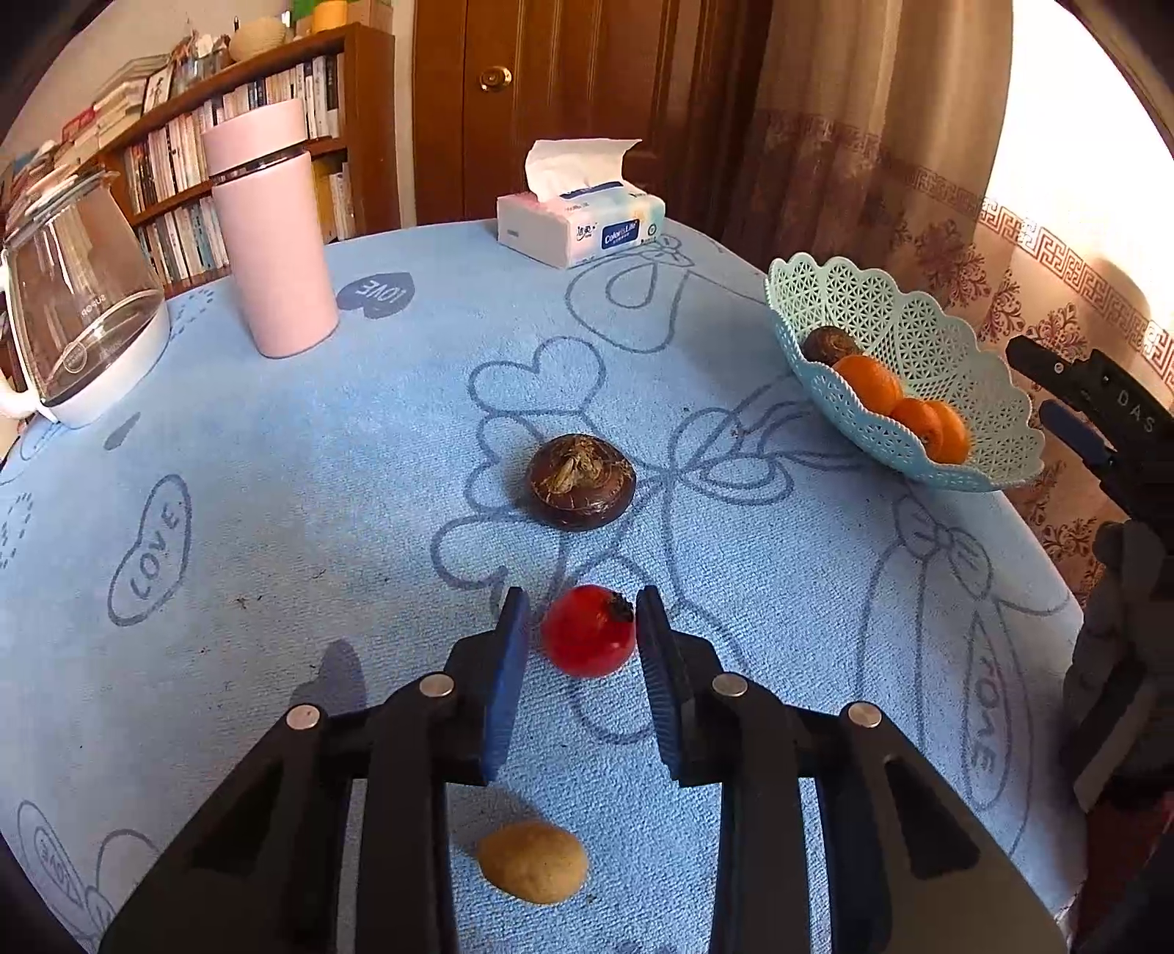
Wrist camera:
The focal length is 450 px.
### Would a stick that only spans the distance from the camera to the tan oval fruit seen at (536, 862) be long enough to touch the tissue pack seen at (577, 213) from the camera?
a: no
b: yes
a: no

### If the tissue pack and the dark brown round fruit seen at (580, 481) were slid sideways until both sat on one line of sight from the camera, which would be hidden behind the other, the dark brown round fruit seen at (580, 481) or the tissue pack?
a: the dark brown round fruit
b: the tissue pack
b: the tissue pack

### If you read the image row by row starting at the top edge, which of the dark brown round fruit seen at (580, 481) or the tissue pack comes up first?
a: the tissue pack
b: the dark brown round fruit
a: the tissue pack

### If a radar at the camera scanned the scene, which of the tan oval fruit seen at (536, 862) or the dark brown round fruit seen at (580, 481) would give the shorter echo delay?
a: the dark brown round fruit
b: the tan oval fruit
b: the tan oval fruit

